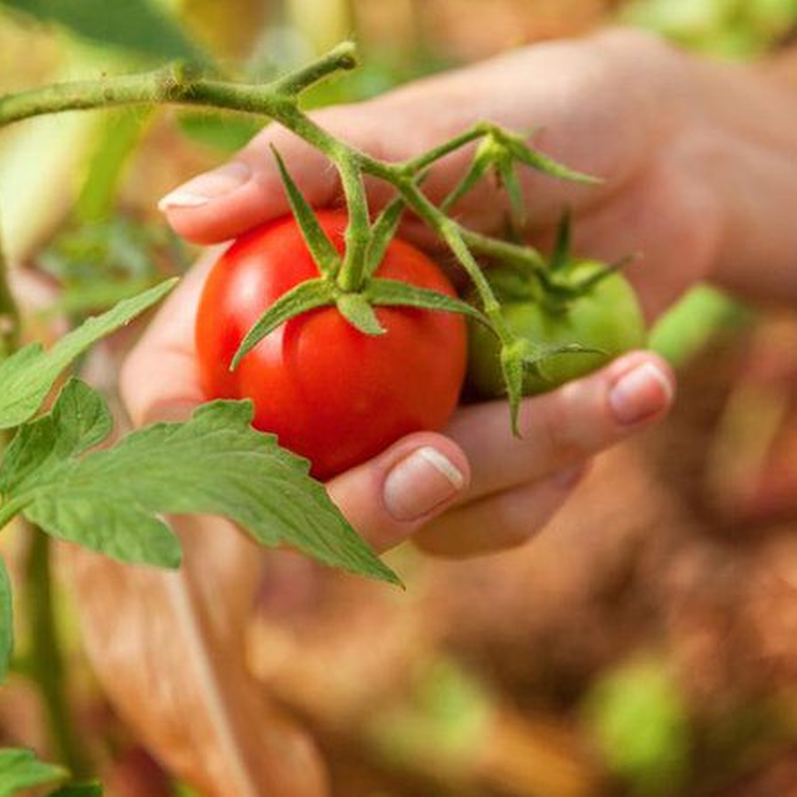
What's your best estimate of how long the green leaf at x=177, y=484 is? 0.073 m
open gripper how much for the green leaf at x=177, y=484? 0.029 m
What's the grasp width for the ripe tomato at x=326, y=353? 0.058 m
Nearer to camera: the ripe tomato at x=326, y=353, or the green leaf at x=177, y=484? the green leaf
